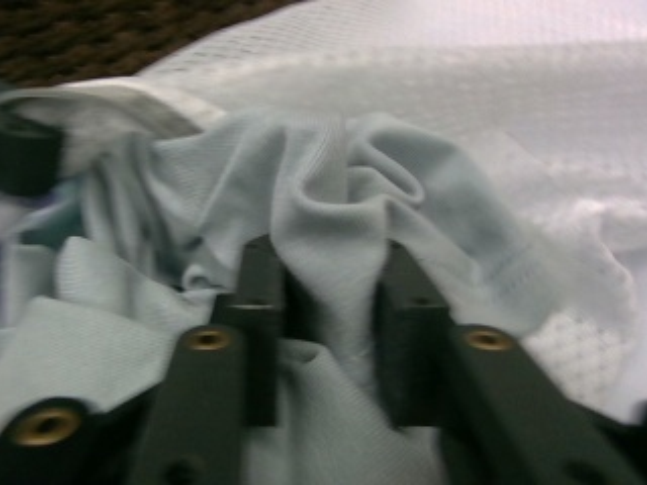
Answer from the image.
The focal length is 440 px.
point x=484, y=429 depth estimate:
5.8 cm
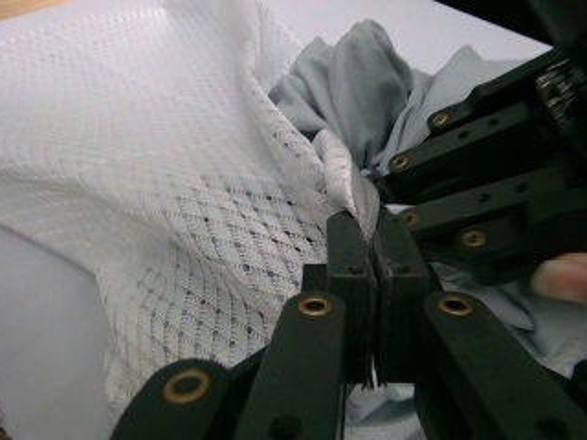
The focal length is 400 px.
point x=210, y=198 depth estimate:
15.4 cm
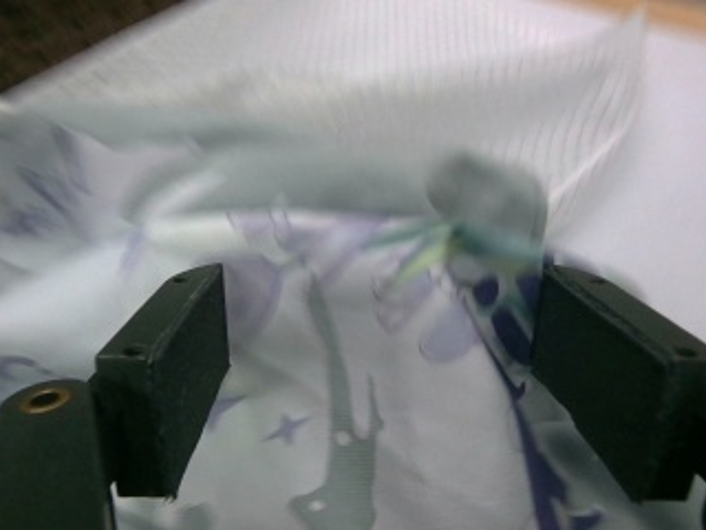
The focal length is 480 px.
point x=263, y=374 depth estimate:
13.1 cm
